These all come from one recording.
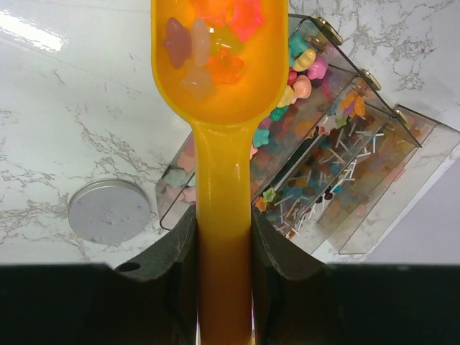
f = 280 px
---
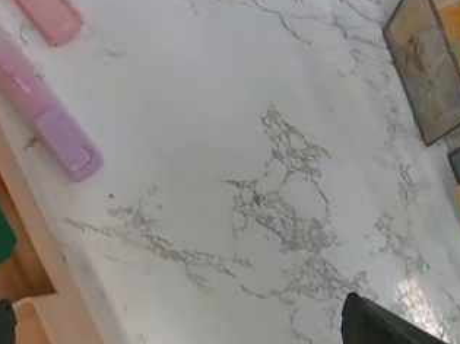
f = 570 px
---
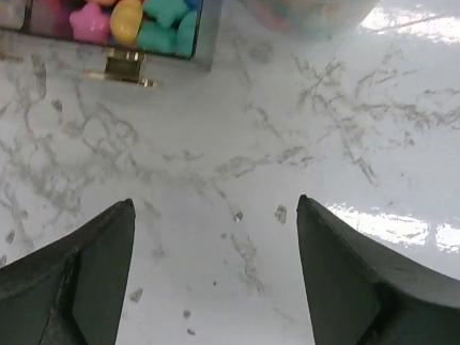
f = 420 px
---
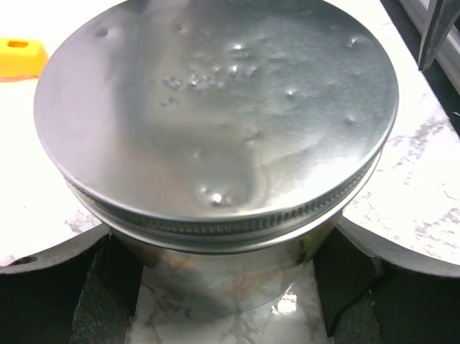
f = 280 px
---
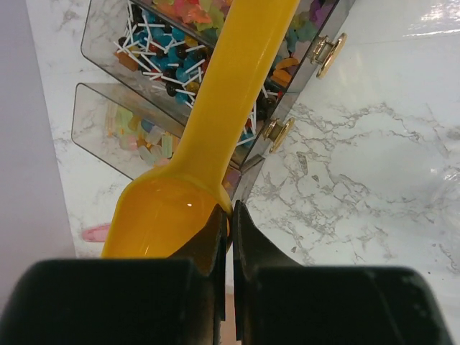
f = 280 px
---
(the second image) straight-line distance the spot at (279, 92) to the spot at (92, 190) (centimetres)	13.1
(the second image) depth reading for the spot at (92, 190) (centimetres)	35.6
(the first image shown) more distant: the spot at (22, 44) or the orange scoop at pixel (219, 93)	spot at (22, 44)
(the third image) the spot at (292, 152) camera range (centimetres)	24.1
